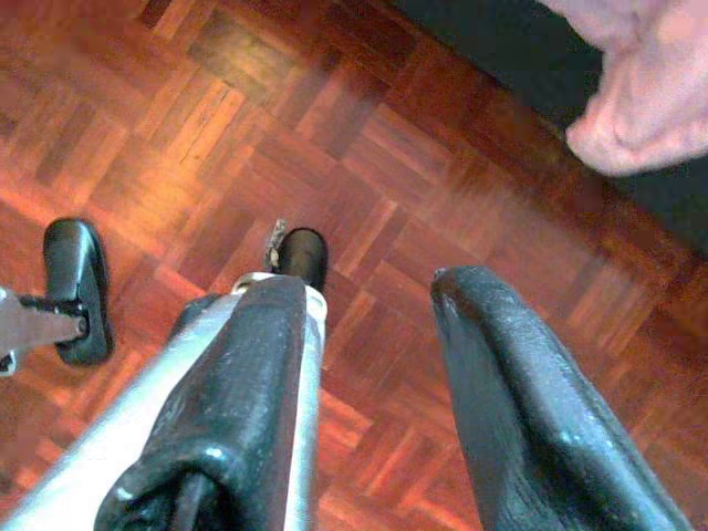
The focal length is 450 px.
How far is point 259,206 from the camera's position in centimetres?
64.9

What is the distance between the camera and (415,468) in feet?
2.328

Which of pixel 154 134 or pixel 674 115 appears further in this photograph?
pixel 154 134

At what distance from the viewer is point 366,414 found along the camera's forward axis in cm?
69.3

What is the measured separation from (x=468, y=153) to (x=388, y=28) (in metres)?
0.214

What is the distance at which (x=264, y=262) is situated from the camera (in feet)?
2.156

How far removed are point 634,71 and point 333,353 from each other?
512 mm

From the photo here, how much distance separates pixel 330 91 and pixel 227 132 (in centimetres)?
16.1

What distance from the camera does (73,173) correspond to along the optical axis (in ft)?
2.057

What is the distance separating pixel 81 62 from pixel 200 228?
0.920ft

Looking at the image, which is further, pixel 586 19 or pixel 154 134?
pixel 154 134

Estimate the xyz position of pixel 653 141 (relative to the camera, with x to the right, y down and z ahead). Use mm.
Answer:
(244, -97, 353)

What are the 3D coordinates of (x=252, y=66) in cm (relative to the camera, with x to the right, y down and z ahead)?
(-14.2, -27.8, 62.9)

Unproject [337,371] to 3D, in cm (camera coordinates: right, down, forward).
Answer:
(-2.1, 17.0, 68.1)

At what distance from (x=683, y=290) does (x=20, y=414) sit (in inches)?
41.09

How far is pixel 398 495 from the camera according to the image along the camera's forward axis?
711mm

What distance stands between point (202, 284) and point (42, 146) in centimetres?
29.5

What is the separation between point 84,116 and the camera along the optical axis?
62.1 centimetres

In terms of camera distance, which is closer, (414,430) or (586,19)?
(586,19)

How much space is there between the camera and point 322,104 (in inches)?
25.18

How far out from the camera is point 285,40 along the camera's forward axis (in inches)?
24.72
